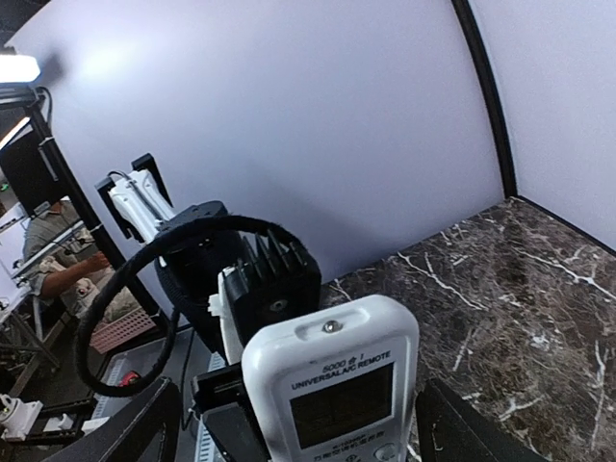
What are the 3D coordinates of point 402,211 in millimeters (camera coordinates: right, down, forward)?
(249, -49, 764)

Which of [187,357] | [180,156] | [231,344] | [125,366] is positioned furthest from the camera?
[125,366]

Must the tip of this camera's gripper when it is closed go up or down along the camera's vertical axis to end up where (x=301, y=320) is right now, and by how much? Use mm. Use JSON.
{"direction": "up", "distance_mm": 28}

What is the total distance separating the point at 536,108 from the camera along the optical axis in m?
0.540

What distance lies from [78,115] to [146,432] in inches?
30.71

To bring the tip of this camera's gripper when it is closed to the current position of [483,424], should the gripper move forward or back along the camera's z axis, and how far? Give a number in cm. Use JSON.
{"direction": "back", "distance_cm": 3.1}

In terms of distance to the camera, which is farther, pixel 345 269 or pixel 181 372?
pixel 345 269

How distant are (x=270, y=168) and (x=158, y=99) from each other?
291 mm

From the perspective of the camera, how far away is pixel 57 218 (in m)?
0.818

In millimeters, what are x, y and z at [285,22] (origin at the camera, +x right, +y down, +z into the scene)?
(-28, -428, 584)

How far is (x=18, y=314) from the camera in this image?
246.1 centimetres

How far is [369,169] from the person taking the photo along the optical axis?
0.722 metres

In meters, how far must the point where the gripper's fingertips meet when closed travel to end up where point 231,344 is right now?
0.121

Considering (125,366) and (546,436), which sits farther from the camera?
(125,366)

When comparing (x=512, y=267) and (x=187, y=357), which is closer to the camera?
(x=512, y=267)

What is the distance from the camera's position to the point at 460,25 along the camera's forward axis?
1.978ft

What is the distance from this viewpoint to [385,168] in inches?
28.50

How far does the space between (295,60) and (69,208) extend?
0.757 meters

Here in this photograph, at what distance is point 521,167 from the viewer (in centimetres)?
69.4

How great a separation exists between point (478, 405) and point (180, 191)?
0.696m

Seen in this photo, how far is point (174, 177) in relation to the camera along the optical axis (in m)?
0.692

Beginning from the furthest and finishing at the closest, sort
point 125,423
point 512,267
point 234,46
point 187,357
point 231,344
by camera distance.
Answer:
1. point 187,357
2. point 234,46
3. point 512,267
4. point 231,344
5. point 125,423

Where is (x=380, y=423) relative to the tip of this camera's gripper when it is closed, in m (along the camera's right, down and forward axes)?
(0.026, 0.011, 0.000)

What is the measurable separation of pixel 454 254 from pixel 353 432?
0.646 m

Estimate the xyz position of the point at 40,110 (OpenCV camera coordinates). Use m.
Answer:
(-0.620, -0.292, 0.588)

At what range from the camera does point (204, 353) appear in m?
0.718

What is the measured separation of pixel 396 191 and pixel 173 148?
512 mm
